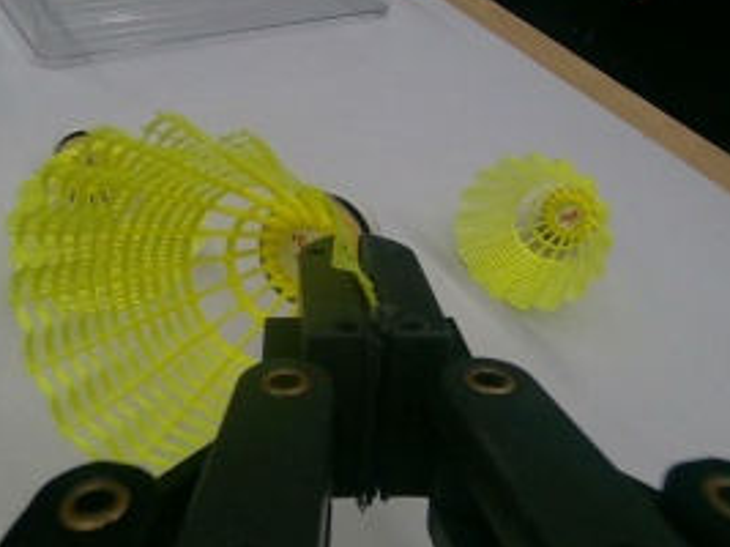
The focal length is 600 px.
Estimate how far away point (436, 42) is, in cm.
42.2
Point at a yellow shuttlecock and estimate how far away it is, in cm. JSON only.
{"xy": [534, 239], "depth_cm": 28.1}
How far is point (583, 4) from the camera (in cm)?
154.4
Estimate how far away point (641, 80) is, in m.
1.752
